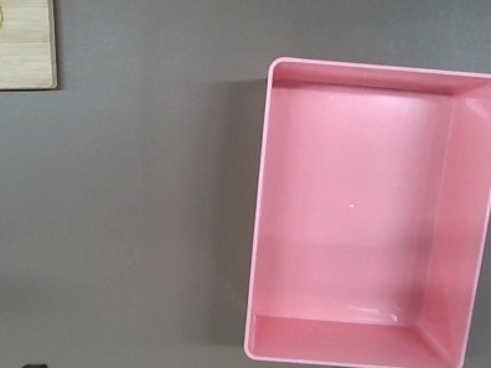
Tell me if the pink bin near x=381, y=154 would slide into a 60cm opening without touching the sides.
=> Yes
